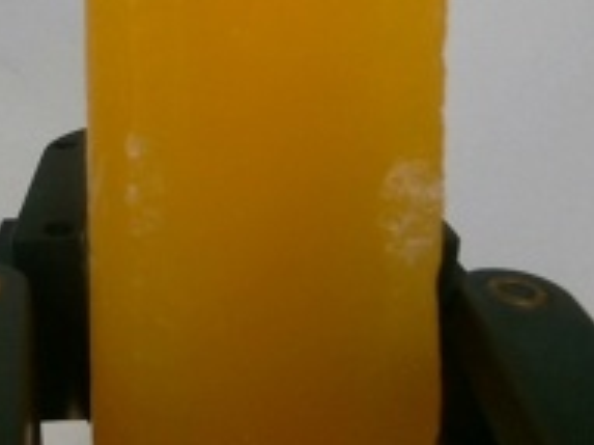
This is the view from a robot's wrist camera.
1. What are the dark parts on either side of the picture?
Gripper fingers
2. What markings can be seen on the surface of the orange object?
It has whitish, scuffed patches near its left and right edges.
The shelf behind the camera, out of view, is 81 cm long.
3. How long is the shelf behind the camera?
81 cm
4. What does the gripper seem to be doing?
Gripping an orange object
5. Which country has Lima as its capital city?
Peru
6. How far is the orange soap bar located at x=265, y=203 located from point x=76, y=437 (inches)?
About 5.8 in
